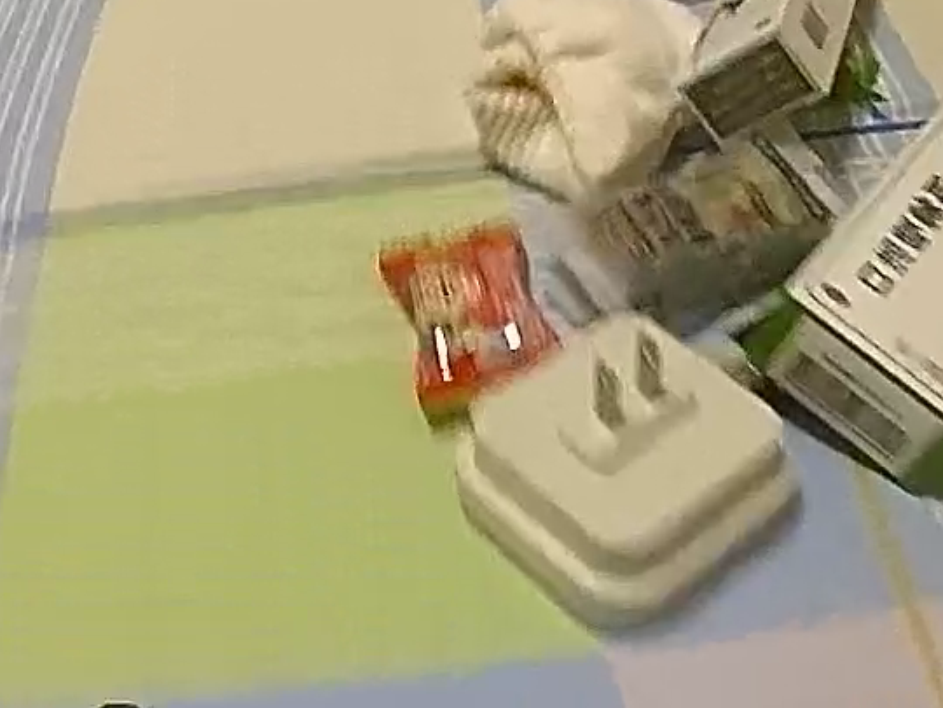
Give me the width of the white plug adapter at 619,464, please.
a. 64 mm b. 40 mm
a. 64 mm
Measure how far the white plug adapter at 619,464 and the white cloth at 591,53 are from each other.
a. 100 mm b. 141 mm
b. 141 mm
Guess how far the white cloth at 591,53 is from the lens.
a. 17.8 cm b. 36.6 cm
b. 36.6 cm
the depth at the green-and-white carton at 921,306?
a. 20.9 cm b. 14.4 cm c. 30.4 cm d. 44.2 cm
c. 30.4 cm
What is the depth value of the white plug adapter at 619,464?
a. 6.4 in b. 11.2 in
b. 11.2 in
